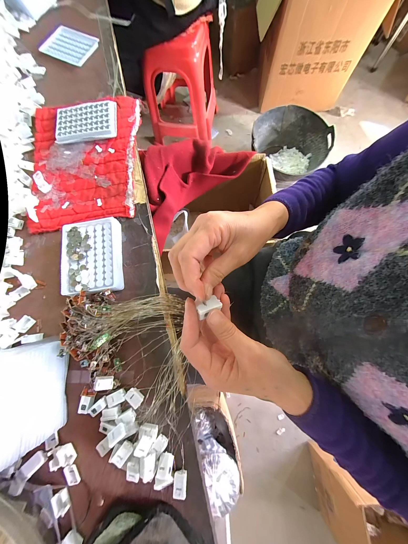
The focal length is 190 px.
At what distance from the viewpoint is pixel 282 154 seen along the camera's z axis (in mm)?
1183

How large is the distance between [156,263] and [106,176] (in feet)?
0.725

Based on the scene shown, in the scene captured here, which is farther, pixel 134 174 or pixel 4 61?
pixel 4 61

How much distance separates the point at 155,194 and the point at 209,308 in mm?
517

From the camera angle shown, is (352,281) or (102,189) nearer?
(352,281)

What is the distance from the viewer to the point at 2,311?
1.137 ft

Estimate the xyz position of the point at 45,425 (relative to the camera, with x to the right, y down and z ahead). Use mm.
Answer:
(-231, 225, 281)

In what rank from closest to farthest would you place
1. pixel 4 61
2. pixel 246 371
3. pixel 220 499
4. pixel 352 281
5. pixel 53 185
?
pixel 246 371
pixel 352 281
pixel 53 185
pixel 4 61
pixel 220 499

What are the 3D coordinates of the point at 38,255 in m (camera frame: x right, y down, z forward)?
(-0.325, -0.032, 0.379)

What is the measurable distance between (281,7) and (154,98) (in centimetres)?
71.9

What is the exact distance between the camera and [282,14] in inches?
36.99

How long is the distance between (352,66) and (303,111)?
0.379m

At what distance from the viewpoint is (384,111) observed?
125.5cm

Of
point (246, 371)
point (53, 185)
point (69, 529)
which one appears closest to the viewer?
point (246, 371)

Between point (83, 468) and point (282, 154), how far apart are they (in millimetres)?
1504

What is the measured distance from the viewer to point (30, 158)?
425mm

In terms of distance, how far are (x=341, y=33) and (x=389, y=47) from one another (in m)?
0.726

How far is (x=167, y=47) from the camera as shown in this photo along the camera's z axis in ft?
2.780

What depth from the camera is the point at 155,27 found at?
31.19 inches

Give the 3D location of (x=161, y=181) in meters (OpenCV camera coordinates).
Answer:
(-0.135, -0.286, 0.606)

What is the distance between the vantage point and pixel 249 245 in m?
0.192

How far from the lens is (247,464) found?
0.828m

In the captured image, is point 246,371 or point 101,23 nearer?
point 246,371
